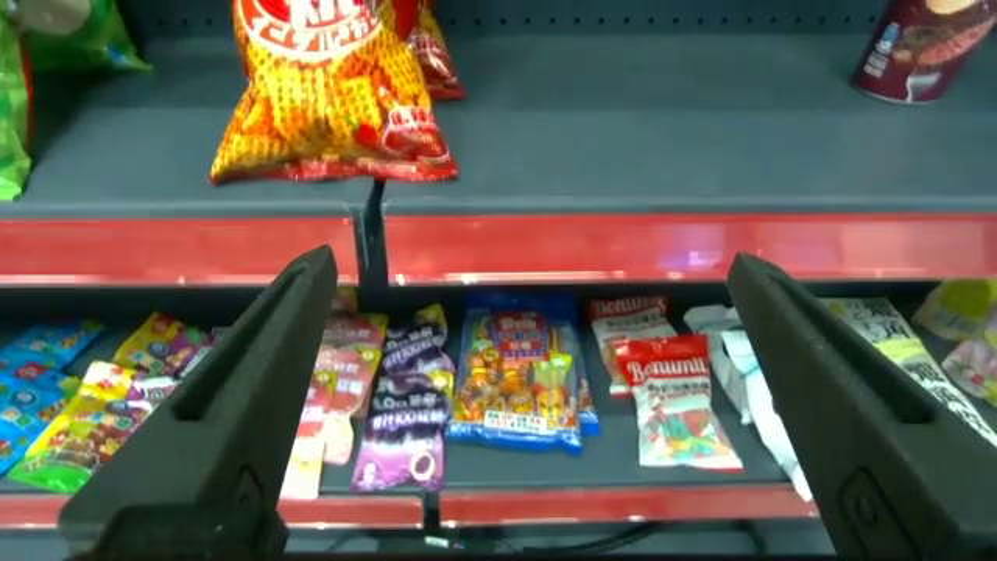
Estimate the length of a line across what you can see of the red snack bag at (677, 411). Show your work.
True span ≈ 15.7 cm
Endpoints: (661, 338), (690, 465)
Span in pixels = √((690 − 661)² + (465 − 338)²) = 130 px
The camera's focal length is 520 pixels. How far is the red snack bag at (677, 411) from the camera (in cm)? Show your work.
Distance from the camera = focal length × true span / span in pixels = 520 × 15.7 / 130 = 62.8 cm
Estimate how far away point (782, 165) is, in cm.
32.1
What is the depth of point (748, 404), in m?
0.602
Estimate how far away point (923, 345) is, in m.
0.715
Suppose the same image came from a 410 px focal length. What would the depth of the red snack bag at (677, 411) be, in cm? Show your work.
Distance from the camera = focal length × true span / span in pixels = 410 × 15.7 / 130 = 49.5 cm
